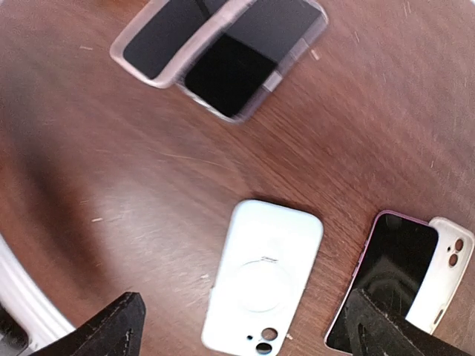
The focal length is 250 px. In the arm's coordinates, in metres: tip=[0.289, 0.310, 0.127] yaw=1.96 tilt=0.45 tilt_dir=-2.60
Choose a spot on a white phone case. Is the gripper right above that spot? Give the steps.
White phone case: pixel (272, 241)
Going straight down, the gripper lands at: (254, 246)
Gap right in the picture ≈ 0.015 m
Gap up in the picture ≈ 0.003 m
Picture right, in the arm's axes = (cos(yaw), sin(yaw)) = (cos(1.96), sin(1.96)) = (-0.379, 0.925)
Picture up, in the arm's axes = (-sin(yaw), cos(yaw)) = (-0.925, -0.379)
Move = gap right * picture right + gap up * picture up = 0.015 * (-0.379, 0.925) + 0.003 * (-0.925, -0.379) = (-0.008, 0.013) m
Goal = tip + move = (0.289, 0.310) + (-0.008, 0.013) = (0.281, 0.323) m
Length of the move = sqrt((-0.008)^2 + 0.013^2) = 0.015 m
Lined up (within 0.02 m)? 0.015 < 0.02, so yes
